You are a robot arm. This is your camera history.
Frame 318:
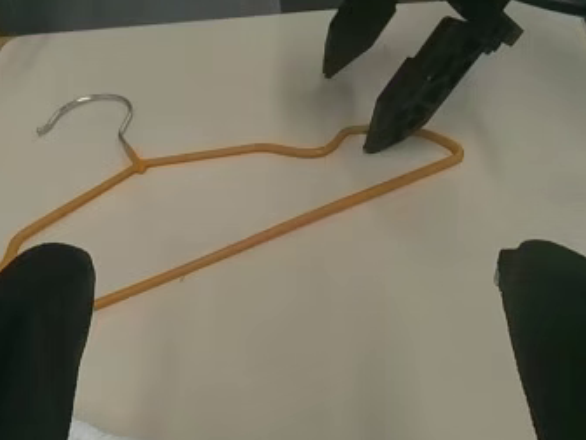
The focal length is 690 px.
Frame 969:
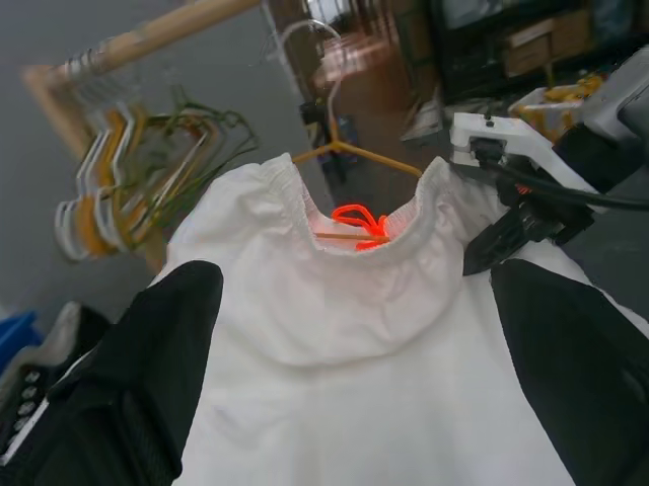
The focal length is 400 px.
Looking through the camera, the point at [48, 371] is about 42.3 cm away.
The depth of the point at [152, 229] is 42.9 cm.
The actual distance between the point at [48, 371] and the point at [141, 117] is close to 29.8 cm.
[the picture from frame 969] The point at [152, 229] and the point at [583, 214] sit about 39.3 cm from each other.
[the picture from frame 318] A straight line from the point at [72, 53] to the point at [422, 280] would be 31.8 cm long.
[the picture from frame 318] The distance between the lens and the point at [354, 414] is 22.2 cm.
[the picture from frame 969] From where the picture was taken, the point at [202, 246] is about 28.7 cm away.
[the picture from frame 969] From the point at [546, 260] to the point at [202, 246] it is 25.2 cm.
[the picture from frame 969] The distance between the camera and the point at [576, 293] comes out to 7.6 cm.
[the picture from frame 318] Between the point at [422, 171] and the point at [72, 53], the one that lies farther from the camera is the point at [72, 53].
